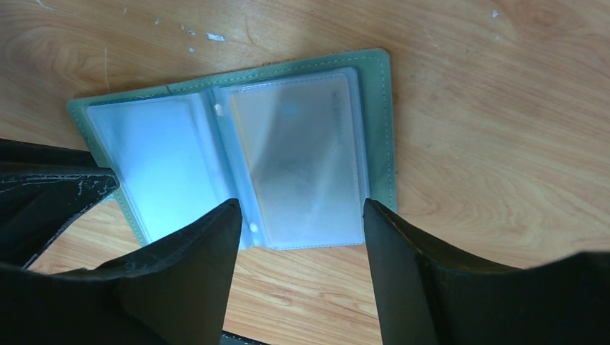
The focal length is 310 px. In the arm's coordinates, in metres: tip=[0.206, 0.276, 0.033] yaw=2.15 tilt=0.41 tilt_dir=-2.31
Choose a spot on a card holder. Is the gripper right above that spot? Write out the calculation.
Card holder: pixel (259, 140)
Going straight down, the gripper lands at: (304, 188)
Error right in the image: about -0.023 m
Error up in the image: about 0.027 m
Image right, in the arm's axes = (cos(yaw), sin(yaw)) = (cos(2.15), sin(2.15)) = (-0.547, 0.837)
Image up, in the arm's axes = (-sin(yaw), cos(yaw)) = (-0.837, -0.547)
Move = error right * image right + error up * image up = -0.023 * (-0.547, 0.837) + 0.027 * (-0.837, -0.547) = (-0.010, -0.034) m
Goal = tip + move = (0.206, 0.276) + (-0.010, -0.034) = (0.196, 0.242) m
Length of the move = sqrt((-0.010)^2 + (-0.034)^2) = 0.035 m
Lined up (within 0.02 m)? 0.035 >= 0.02, so no
